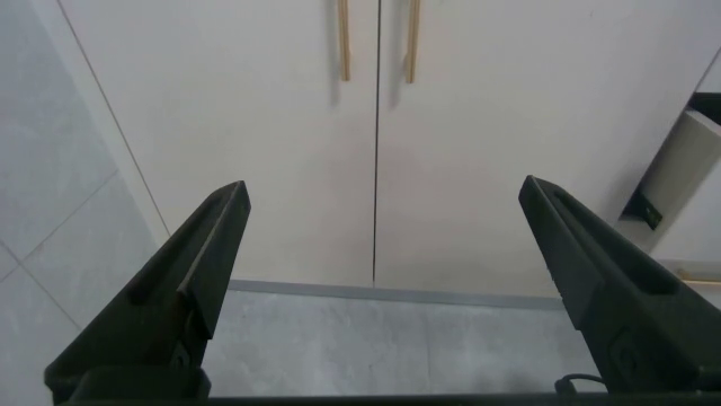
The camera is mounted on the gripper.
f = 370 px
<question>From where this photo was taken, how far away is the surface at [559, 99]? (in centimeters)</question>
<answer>46.5 cm</answer>
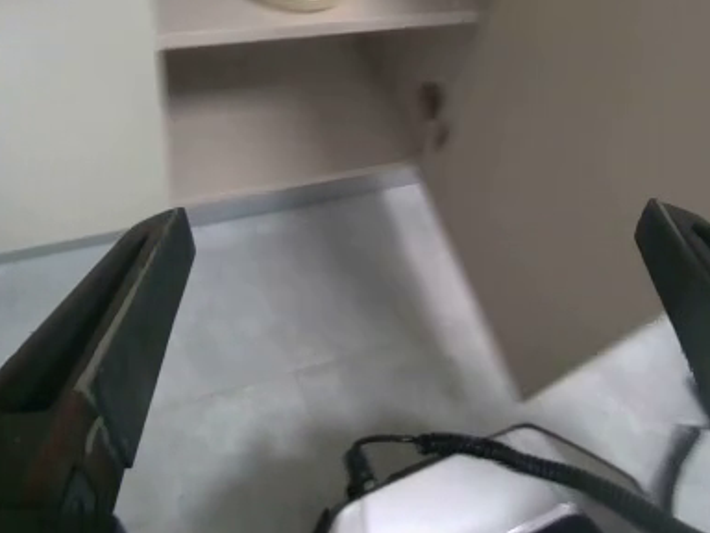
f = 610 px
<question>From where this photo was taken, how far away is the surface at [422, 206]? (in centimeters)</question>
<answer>102.8 cm</answer>
